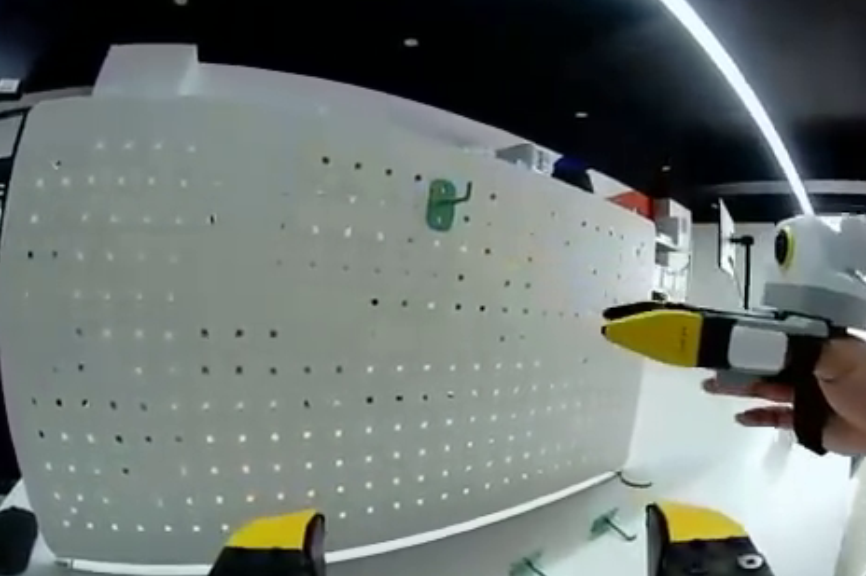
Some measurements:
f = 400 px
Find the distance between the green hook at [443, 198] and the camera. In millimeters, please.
316 mm
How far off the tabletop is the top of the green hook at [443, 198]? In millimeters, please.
330 mm
